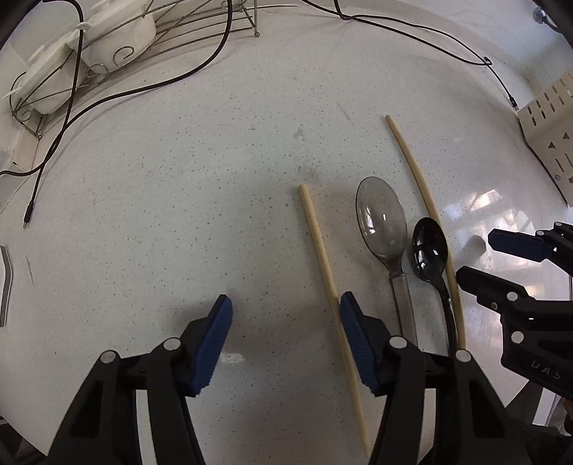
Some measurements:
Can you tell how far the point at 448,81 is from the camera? Its depth is about 17.8 centimetres.
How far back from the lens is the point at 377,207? I'd say 12.4 centimetres.
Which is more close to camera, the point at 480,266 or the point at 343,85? Pretty sure it's the point at 480,266.
